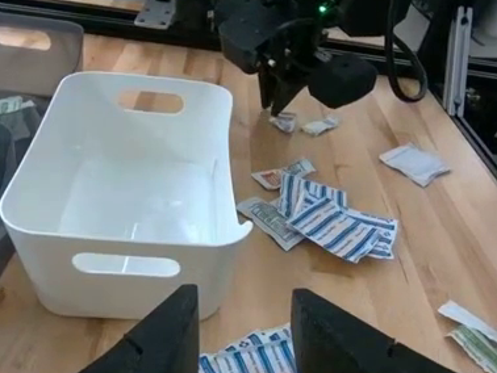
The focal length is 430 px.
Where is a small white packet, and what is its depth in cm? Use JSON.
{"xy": [253, 208], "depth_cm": 37.0}
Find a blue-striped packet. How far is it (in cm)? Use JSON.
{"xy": [343, 234], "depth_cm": 35.0}
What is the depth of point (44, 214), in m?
0.296
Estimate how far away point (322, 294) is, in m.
0.314
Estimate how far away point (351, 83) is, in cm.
38.6
